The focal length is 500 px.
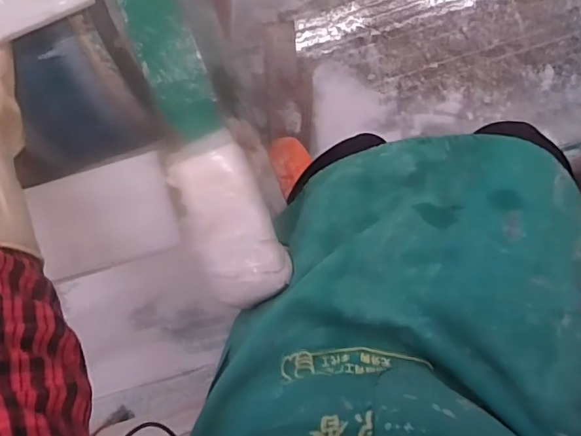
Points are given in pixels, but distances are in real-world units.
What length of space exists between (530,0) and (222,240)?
102.6 cm

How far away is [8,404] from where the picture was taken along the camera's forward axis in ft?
0.91

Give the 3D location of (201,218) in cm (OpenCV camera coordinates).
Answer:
(-8.8, 0.0, 48.8)

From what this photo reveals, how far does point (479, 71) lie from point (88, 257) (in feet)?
3.19

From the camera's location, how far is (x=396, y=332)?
45.8 centimetres

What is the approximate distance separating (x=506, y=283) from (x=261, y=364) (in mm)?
237

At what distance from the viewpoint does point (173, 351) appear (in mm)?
1262

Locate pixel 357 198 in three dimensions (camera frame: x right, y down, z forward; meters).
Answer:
(0.072, -0.022, 0.537)

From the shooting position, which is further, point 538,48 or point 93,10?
point 538,48

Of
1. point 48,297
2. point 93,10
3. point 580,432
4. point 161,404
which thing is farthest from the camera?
point 161,404

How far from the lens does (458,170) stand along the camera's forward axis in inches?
20.18

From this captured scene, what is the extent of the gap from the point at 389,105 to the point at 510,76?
0.28 meters

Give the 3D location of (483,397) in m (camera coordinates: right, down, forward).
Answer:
(0.165, 0.153, 0.424)

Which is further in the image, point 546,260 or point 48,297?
point 546,260

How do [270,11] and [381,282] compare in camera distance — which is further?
[270,11]

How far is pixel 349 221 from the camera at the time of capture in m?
0.52

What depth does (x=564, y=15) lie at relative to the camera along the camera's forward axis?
112.0cm

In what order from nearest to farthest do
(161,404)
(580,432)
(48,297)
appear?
(48,297) < (580,432) < (161,404)

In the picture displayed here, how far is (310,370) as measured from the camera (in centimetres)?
47.3

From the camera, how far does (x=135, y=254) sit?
0.54m

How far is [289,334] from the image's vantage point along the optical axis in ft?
1.54

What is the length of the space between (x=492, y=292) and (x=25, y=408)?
381 millimetres

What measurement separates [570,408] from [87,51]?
21.81 inches
